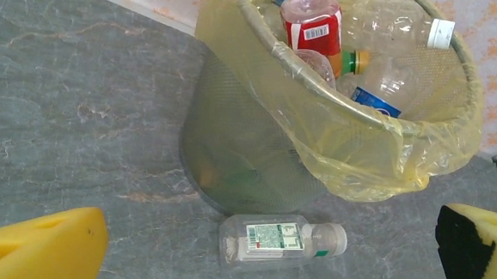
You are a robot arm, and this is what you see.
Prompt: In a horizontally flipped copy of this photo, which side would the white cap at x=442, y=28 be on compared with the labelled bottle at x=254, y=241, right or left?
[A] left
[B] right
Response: A

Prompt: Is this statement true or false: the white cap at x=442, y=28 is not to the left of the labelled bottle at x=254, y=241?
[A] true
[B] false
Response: A

